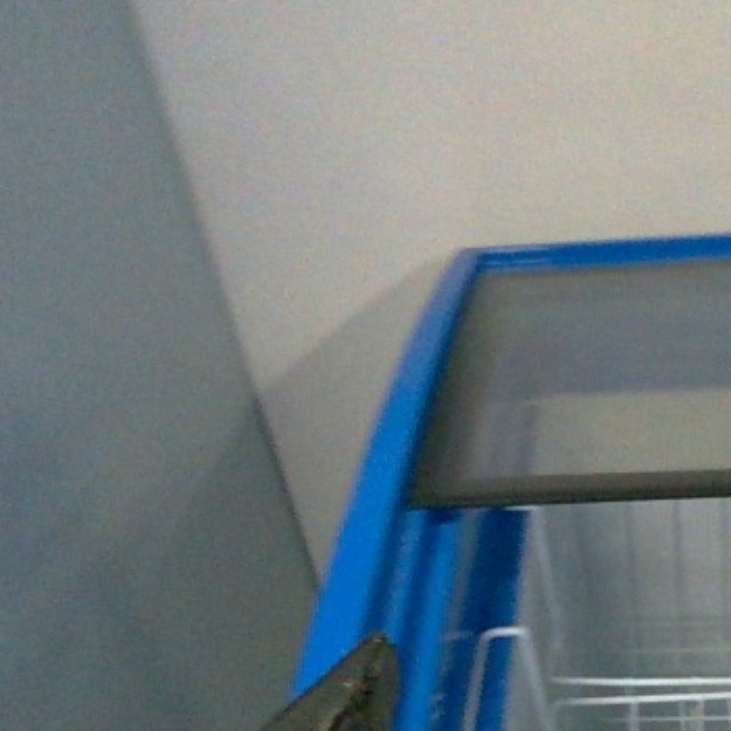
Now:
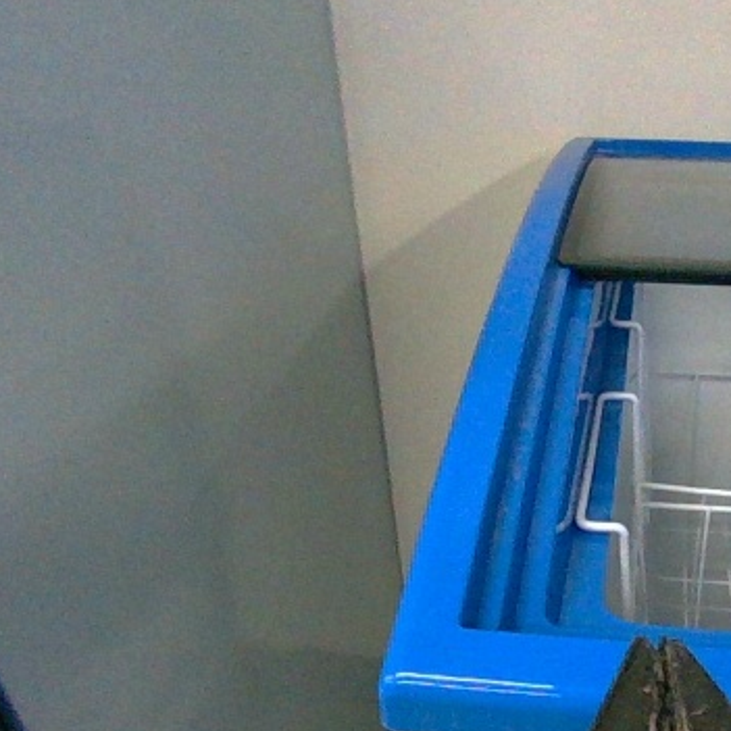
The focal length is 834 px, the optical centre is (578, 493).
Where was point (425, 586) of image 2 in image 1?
out of view
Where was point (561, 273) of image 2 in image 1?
[414, 514]
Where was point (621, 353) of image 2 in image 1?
[511, 554]
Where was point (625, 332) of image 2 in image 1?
[517, 520]
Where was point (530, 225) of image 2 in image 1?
[380, 439]
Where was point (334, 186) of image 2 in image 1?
[202, 316]
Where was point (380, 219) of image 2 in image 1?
[262, 340]
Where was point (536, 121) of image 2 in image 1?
[417, 226]
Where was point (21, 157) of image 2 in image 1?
out of view
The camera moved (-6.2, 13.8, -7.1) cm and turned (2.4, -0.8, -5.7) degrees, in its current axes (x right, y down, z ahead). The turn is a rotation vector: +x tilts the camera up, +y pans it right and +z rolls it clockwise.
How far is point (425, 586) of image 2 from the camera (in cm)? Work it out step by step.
In image 1: out of view, so can't triangulate
Depth by eye ~ 27.4 cm
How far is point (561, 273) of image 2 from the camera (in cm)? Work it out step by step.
In image 1: (414, 514)
Lens distortion: small
Corrected for the turn = (414, 514) rotated by (-2.4, 0.8, 5.7) degrees = (423, 533)
Shift in y = 533 - 273 = 260 px
Pixels from centre = 533 - 493 = 40 px
Depth = (focal length * move down - pixels from centre * move ahead) / shift = (834 * 13.8 - 40 * (-7.1)) / 260 = (11509.2 - (-284)) / 260 = 11793.2 / 260 = 45.4 cm
